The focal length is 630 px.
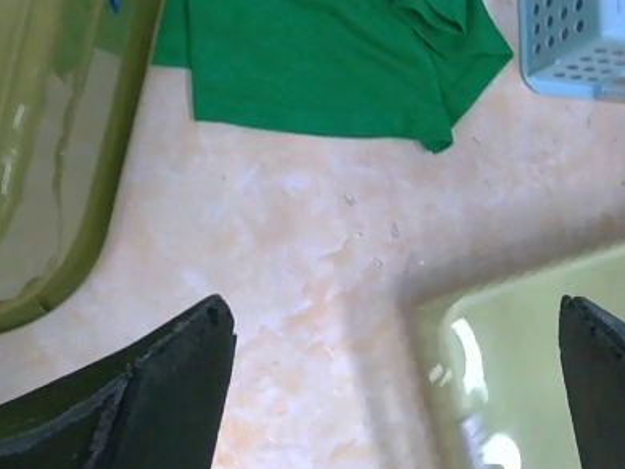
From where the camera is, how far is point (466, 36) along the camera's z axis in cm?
42.2

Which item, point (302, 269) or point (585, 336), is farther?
point (302, 269)

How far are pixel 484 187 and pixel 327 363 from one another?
16.6cm

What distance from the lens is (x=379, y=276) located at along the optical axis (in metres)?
0.424

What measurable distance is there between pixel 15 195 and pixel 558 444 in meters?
0.392

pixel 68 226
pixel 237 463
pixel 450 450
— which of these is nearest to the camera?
pixel 68 226

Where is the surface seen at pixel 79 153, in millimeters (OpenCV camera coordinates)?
(-110, -39, 316)

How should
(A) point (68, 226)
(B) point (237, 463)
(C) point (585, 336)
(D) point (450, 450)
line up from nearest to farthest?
1. (C) point (585, 336)
2. (A) point (68, 226)
3. (B) point (237, 463)
4. (D) point (450, 450)

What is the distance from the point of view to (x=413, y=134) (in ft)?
1.372

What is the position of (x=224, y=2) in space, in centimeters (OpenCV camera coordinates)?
(-5.4, -14.5, 40.2)

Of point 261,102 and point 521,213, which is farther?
point 521,213

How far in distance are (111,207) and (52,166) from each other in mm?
105

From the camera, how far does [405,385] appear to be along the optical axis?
42.4 centimetres

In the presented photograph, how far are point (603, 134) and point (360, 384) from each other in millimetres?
269

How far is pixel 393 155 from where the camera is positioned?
0.431 m

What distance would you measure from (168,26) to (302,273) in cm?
17.3

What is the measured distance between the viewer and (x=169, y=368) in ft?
0.373

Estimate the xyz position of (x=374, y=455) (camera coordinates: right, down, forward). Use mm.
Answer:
(42, 147, 417)

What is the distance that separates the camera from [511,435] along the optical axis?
438mm

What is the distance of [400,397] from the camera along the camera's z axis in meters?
0.423

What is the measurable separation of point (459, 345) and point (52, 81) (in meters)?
0.304

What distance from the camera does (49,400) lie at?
93 mm

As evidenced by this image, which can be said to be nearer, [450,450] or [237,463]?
[237,463]
